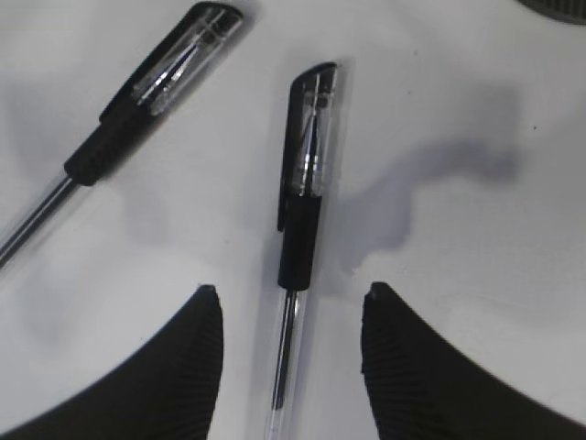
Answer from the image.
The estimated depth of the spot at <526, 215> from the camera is 0.139 m.
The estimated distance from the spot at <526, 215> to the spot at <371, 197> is 0.048 m.
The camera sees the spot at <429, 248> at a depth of 0.142 m.
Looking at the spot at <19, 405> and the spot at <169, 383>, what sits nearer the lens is the spot at <169, 383>.
